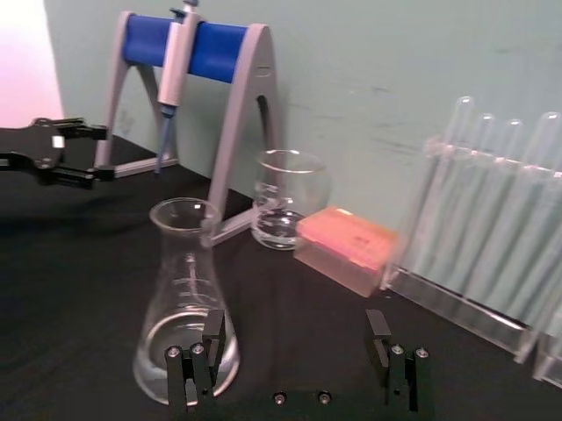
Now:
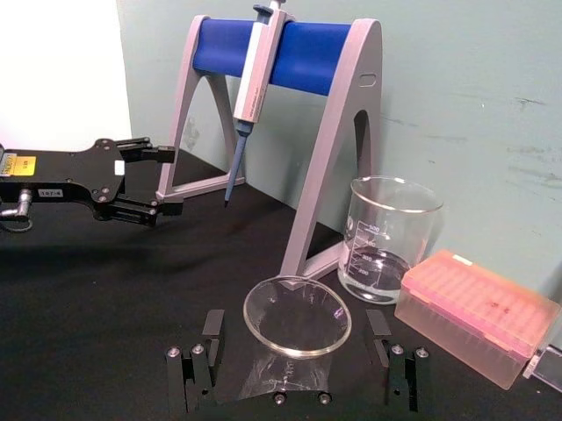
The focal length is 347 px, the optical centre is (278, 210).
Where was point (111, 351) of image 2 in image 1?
[58, 290]
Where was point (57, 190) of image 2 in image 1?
[3, 160]
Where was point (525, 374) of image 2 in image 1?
[382, 287]
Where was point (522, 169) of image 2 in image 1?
[379, 140]
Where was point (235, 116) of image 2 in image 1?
[159, 100]
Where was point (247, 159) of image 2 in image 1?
[178, 143]
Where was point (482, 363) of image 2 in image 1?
[351, 281]
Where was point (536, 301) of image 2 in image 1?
[390, 236]
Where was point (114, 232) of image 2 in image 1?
[54, 206]
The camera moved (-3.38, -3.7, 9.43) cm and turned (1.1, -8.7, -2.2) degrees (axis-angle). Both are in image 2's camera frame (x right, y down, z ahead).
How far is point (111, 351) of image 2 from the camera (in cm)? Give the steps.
Same point in image 1: (58, 290)
Lens distortion: small
Corrected for the turn = (58, 290) rotated by (-1.1, 8.7, 2.2) degrees = (122, 284)
Parallax in y = 284 - 351 = -67 px
Pixels from centre = 284 - 210 = 74 px
Depth = (focal length × move down - pixels from centre × move ahead) / parallax = (347 × (-3.7) - 74 × 9.43) / (-67) = (-1283.9 - 697.82) / (-67) = -1981.72 / (-67) = 29.6 cm
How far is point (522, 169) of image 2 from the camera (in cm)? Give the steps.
Same point in image 1: (379, 140)
Lens distortion: small
Corrected for the turn = (379, 140) rotated by (-1.1, 8.7, 2.2) degrees = (441, 148)
Parallax in x = 441 - 522 = -81 px
Pixels from centre = 441 - 278 = 163 px
Depth = (focal length × move right - pixels from centre × move ahead) / parallax = (347 × (-3.38) - 163 × 9.43) / (-81) = (-1172.86 - 1537.09) / (-81) = -2709.95 / (-81) = 33.5 cm
